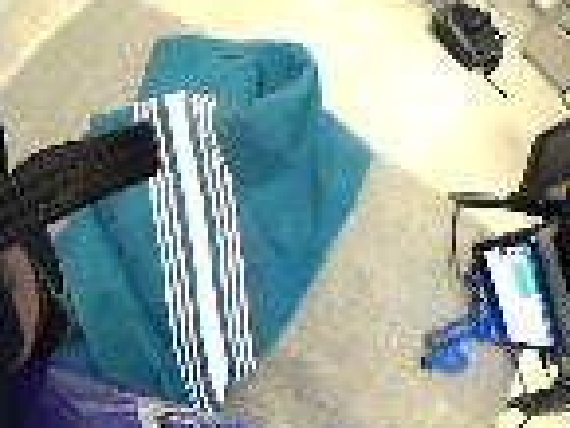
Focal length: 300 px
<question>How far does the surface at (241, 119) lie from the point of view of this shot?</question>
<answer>~23.2 centimeters.</answer>
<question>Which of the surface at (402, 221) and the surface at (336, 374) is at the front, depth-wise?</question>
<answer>The surface at (336, 374).</answer>
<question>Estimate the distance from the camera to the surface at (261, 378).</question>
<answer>~26.5 centimeters.</answer>
